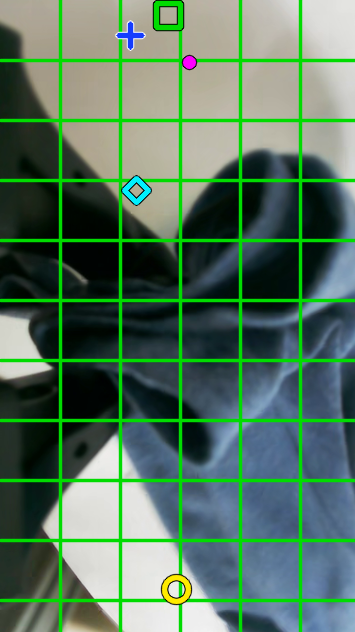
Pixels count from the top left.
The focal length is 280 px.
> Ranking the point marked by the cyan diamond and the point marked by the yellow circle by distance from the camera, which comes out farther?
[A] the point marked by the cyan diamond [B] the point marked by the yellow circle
B
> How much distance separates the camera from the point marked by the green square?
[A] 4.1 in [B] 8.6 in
A
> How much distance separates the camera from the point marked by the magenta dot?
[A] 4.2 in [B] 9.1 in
A
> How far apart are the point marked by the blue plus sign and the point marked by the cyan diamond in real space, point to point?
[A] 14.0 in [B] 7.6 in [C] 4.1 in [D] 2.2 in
D
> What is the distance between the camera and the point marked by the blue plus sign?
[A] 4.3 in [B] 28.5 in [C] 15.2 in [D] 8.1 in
A
